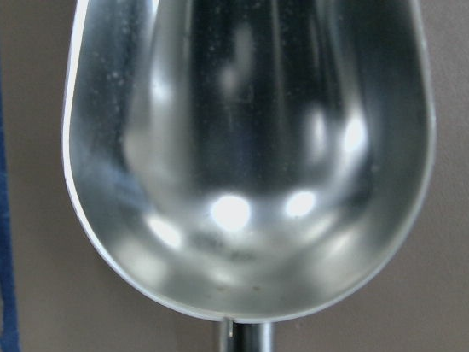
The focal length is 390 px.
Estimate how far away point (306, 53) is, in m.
0.13
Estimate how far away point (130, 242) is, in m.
0.13
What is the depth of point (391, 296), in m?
0.16
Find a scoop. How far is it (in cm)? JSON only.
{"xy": [249, 140], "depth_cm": 13.5}
